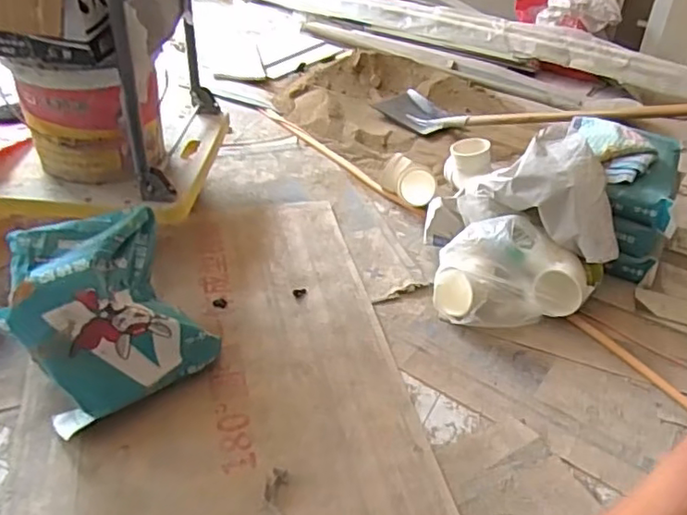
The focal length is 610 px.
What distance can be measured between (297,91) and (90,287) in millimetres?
1419

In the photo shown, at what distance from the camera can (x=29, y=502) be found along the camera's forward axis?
1085mm

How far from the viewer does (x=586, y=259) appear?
1.366 metres

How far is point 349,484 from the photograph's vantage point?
108.8cm

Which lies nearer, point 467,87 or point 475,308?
point 475,308

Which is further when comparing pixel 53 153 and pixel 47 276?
pixel 53 153

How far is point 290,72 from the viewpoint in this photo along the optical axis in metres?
2.526

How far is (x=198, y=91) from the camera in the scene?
5.851 ft

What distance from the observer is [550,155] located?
1376 millimetres

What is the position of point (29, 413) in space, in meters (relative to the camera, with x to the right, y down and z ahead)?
(-0.561, 0.284, 1.218)

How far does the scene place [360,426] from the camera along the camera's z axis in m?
1.188

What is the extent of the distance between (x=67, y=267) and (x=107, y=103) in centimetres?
46.2

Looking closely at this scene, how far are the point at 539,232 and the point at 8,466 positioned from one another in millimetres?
1149

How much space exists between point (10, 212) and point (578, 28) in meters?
2.283

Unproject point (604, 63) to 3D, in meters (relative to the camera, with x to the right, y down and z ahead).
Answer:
(1.133, -0.845, 2.478)

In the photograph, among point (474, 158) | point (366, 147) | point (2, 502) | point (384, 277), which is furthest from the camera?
point (366, 147)

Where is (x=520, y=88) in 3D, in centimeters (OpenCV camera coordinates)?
(75.6, -72.2, 248.8)

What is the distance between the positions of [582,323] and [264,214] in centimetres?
90.3

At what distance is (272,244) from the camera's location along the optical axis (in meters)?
1.649

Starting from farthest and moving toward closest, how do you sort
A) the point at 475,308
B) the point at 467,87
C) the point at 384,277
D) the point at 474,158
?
the point at 467,87 > the point at 474,158 > the point at 384,277 > the point at 475,308

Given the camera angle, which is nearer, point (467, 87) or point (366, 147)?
point (366, 147)

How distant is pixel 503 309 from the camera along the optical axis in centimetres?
139.4

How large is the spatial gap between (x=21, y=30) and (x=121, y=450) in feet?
2.562
